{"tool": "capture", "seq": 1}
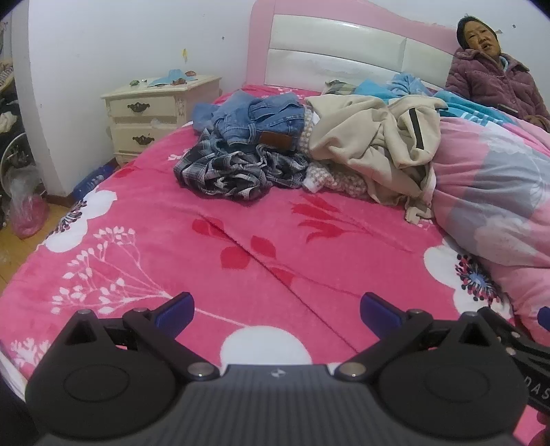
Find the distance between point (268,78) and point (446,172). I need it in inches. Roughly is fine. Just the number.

40

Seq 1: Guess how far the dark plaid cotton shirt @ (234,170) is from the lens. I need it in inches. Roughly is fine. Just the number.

17

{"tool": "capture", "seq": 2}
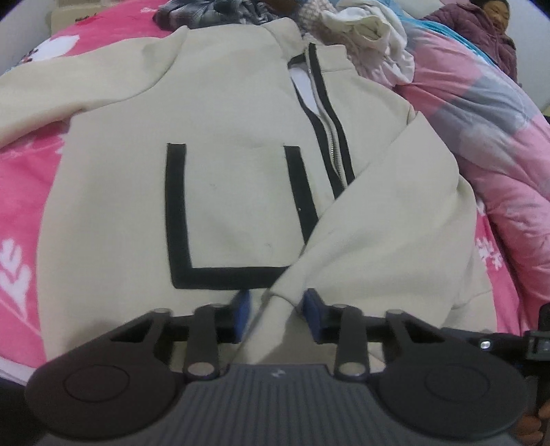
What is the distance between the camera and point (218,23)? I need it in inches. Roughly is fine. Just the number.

11

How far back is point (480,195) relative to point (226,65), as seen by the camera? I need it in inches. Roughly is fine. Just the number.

6

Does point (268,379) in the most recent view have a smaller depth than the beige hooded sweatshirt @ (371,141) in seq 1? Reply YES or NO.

YES.

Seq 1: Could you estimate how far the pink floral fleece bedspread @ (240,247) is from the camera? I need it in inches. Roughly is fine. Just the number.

15

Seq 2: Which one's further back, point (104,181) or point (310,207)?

point (310,207)

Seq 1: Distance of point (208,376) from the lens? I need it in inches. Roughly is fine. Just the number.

2

